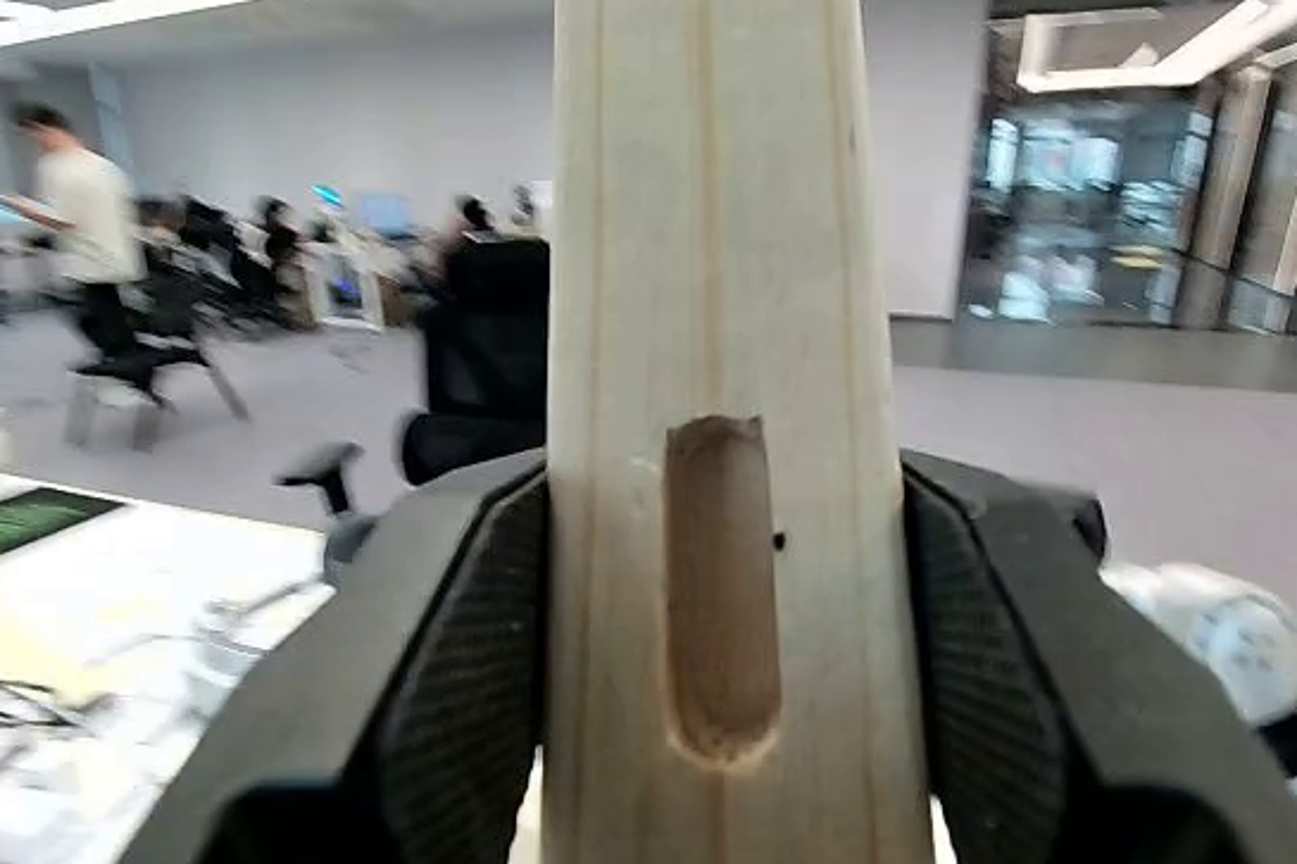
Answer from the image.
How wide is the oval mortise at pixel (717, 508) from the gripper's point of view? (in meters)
0.012 m.
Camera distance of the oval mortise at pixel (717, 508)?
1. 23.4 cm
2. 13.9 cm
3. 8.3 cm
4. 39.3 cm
3
